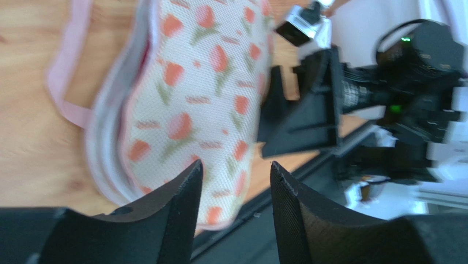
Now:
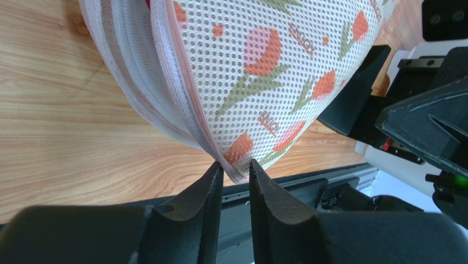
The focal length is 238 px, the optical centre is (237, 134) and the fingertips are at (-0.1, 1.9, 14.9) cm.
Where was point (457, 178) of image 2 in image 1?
[391, 108]
